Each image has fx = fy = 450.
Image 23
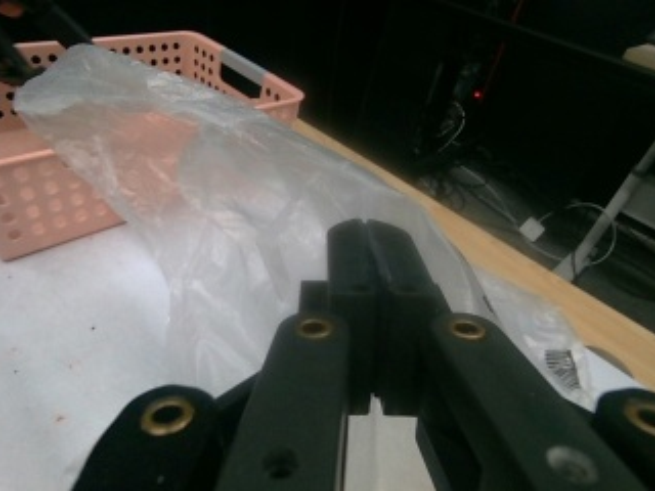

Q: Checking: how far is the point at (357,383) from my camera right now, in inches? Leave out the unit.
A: 3.2
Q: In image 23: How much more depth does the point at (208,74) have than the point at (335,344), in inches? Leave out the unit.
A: 17.8
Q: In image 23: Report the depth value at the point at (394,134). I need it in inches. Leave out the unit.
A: 62.0
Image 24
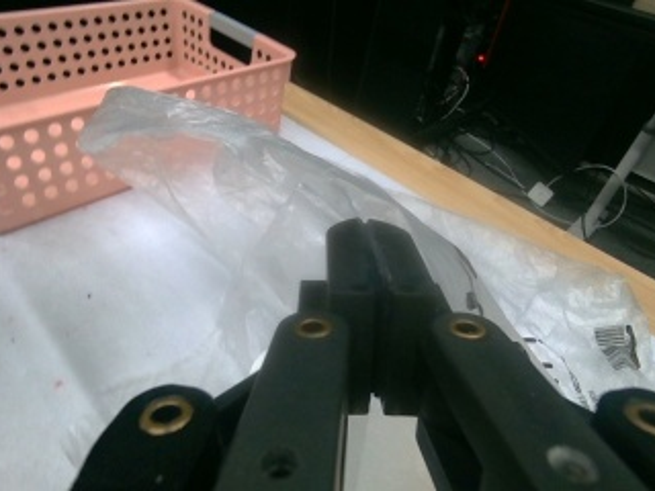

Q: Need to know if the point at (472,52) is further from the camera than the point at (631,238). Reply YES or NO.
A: YES.
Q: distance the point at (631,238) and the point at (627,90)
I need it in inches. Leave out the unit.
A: 20.1
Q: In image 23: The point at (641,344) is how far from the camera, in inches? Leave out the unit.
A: 15.2
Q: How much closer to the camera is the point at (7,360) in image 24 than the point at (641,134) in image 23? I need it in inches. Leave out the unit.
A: 43.0
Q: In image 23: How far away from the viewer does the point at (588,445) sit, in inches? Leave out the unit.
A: 2.0
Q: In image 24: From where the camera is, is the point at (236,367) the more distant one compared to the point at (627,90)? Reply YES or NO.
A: NO.
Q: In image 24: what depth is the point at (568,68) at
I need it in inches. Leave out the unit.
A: 60.7
